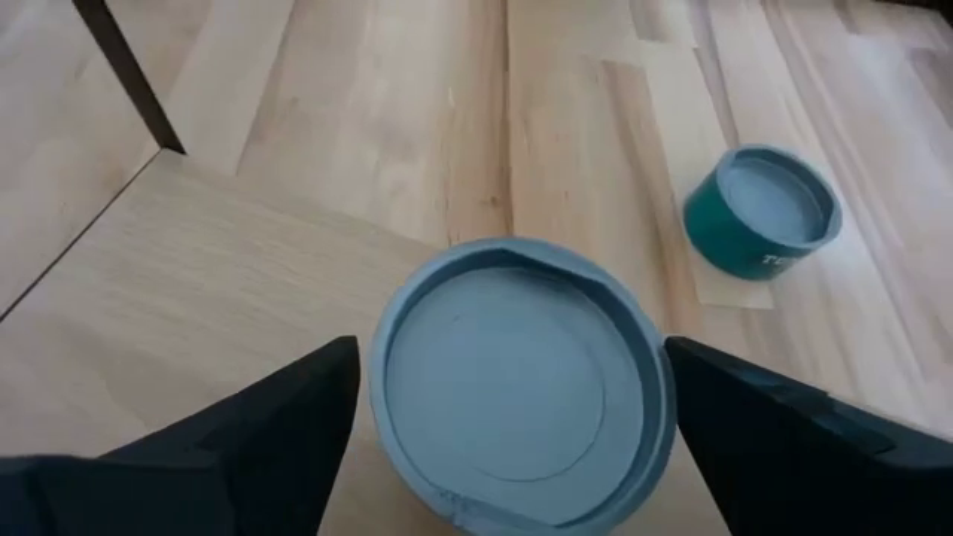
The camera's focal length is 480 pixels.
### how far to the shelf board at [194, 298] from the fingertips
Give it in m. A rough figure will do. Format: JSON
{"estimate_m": 0.11}

